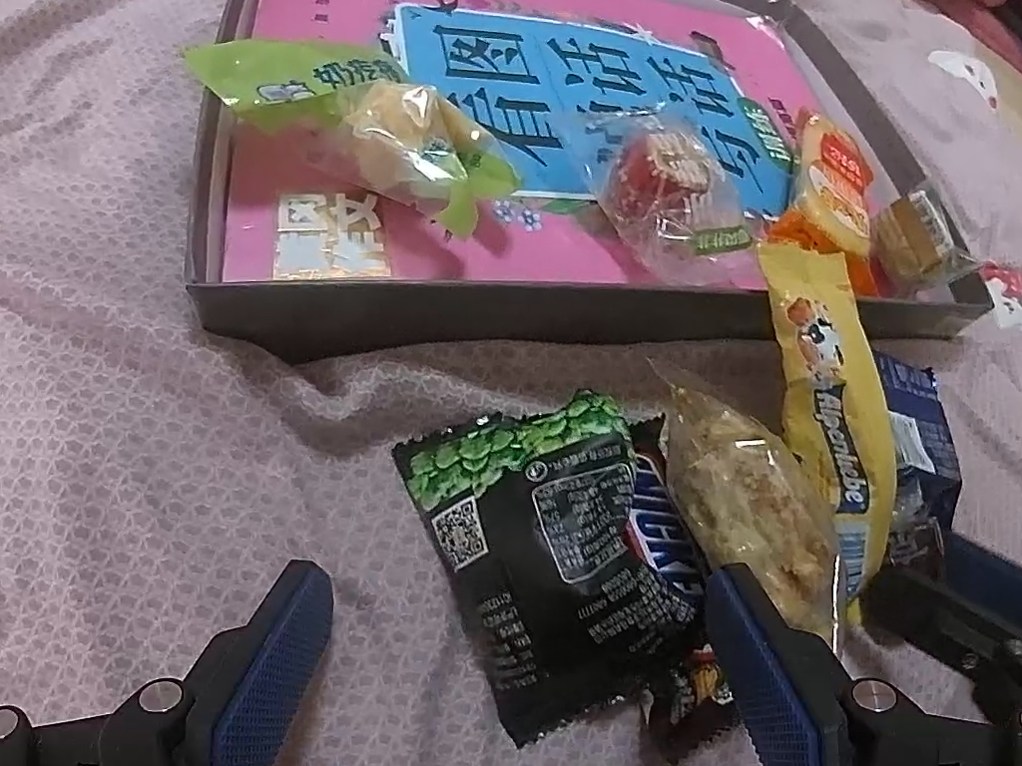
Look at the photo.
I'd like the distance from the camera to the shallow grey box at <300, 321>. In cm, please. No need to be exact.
~13 centimeters.

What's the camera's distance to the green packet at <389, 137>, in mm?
~147 millimeters.

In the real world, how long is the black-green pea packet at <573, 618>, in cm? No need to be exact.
~7 centimeters.

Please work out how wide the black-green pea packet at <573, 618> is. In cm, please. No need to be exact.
~4 centimeters.

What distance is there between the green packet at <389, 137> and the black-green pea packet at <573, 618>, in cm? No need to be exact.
~12 centimeters.

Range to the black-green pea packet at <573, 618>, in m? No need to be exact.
~0.12 meters.

